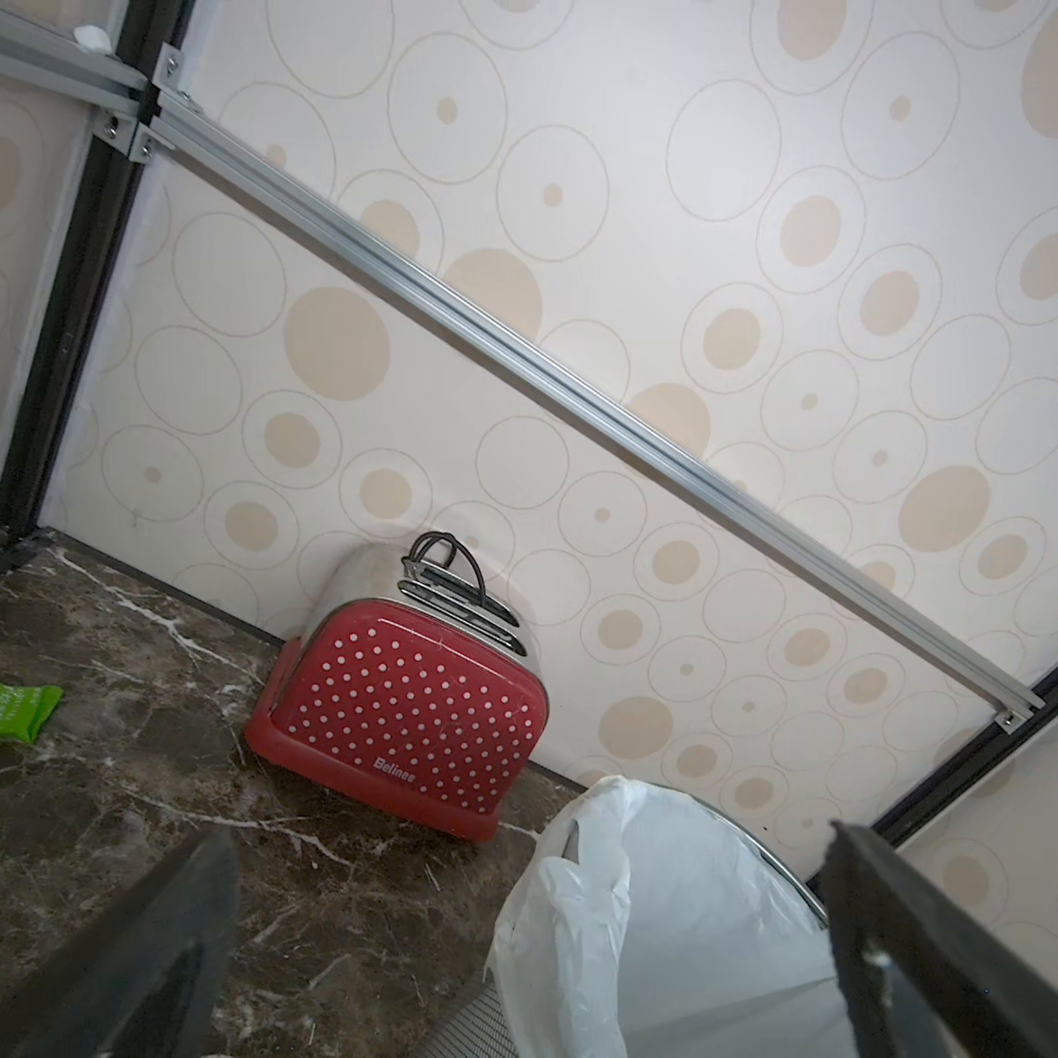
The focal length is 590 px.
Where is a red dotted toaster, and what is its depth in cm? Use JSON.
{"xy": [403, 699], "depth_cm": 55.9}
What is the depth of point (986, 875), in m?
0.78
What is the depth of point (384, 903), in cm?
53.2
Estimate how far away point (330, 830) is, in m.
0.55
